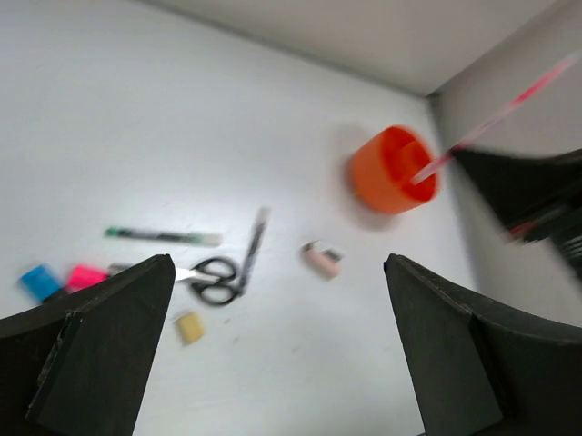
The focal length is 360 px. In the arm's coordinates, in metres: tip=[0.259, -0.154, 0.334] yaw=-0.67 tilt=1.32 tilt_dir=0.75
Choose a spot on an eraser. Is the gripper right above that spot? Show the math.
Eraser: pixel (191, 326)
Spot straight below the gripper: (147, 331)
Error right in the image ≈ 0.048 m
Error up in the image ≈ 0.007 m
Image right, in the arm's axes = (cos(yaw), sin(yaw)) = (cos(-0.67), sin(-0.67)) = (0.784, -0.621)
Image up, in the arm's axes = (-sin(yaw), cos(yaw)) = (0.621, 0.784)
Move = error right × image right + error up × image up = 0.048 × (0.784, -0.621) + 0.007 × (0.621, 0.784) = (0.042, -0.024) m
New position = tip + move = (0.259, -0.154) + (0.042, -0.024) = (0.301, -0.178) m
Distance to move = √(0.042² + (-0.024)²) = 0.048 m
Lined up (within 0.02 m)? 0.048 ≥ 0.02, so no
